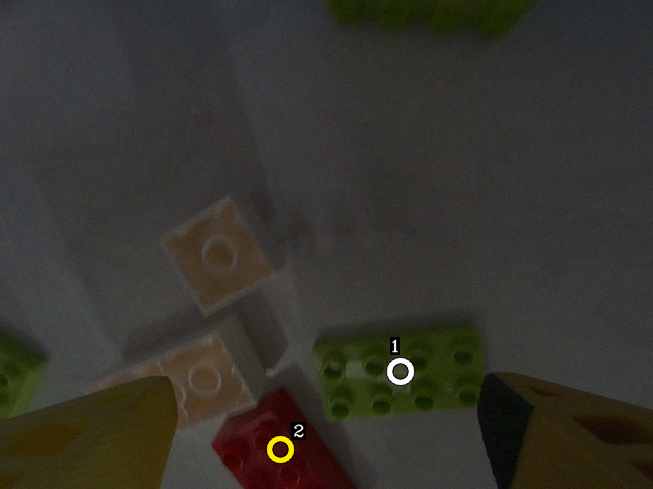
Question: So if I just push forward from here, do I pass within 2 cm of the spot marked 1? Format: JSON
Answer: {"result": false}

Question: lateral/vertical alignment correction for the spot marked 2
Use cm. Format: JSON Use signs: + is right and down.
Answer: {"right_cm": -1.8, "down_cm": 6.8}

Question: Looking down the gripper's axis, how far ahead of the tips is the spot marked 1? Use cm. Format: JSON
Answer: {"result_cm": 4.8}

